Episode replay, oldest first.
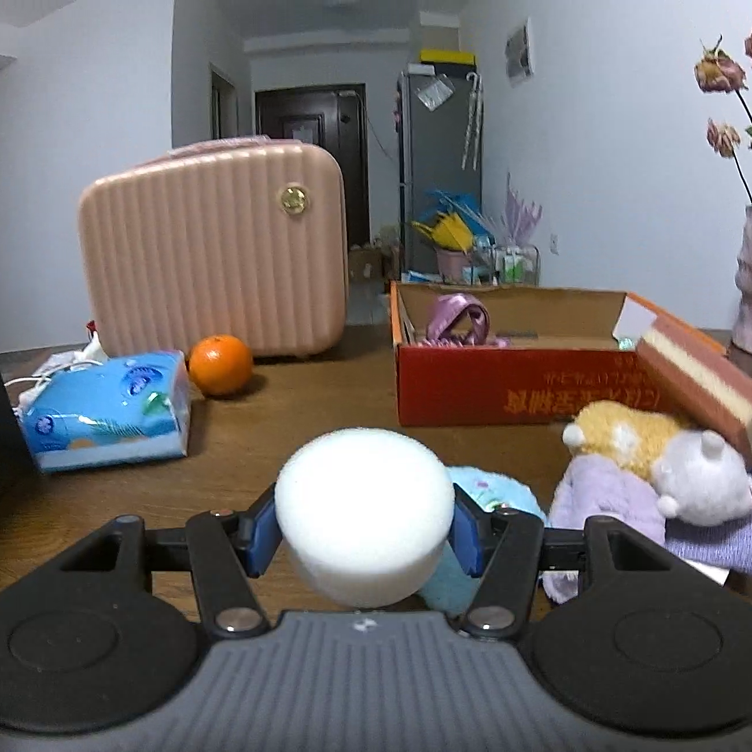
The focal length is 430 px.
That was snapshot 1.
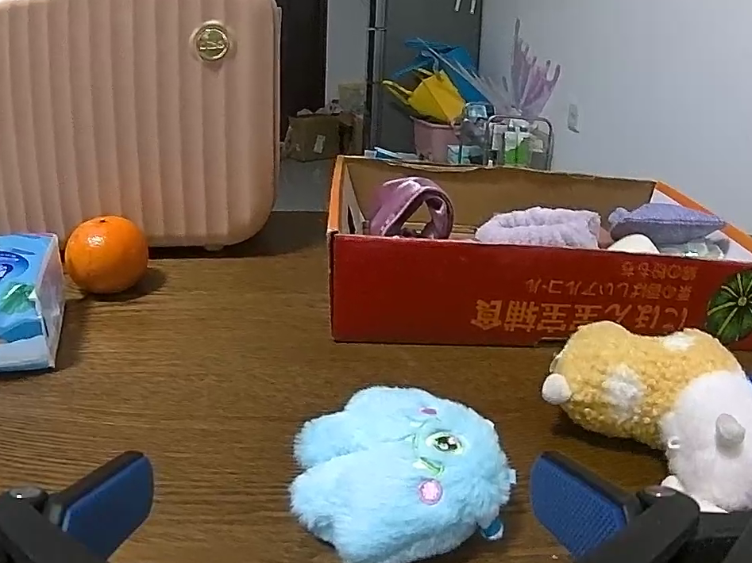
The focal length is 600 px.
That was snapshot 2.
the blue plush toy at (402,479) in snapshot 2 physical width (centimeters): 8.6
